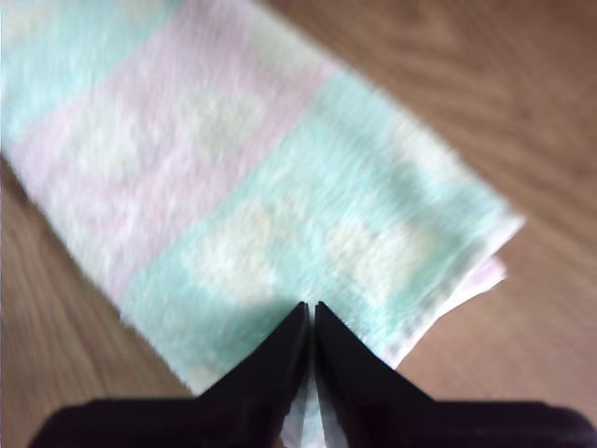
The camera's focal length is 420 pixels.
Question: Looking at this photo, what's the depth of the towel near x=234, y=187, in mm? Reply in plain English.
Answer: The camera sees the towel near x=234, y=187 at a depth of 160 millimeters.

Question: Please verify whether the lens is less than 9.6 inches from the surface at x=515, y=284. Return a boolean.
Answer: true

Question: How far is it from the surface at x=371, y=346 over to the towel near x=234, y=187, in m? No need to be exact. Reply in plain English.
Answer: Taking depth into account, the surface at x=371, y=346 and the towel near x=234, y=187 are 0.08 meters apart.

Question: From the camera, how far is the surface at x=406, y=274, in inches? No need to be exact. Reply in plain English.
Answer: Along the camera's viewing axis, the surface at x=406, y=274 is 6 inches out.

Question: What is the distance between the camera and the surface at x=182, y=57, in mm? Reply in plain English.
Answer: The camera sees the surface at x=182, y=57 at a depth of 179 millimeters.

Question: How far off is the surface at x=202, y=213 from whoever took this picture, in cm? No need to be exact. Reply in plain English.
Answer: The z-distance from the camera to the surface at x=202, y=213 is 16 centimeters.

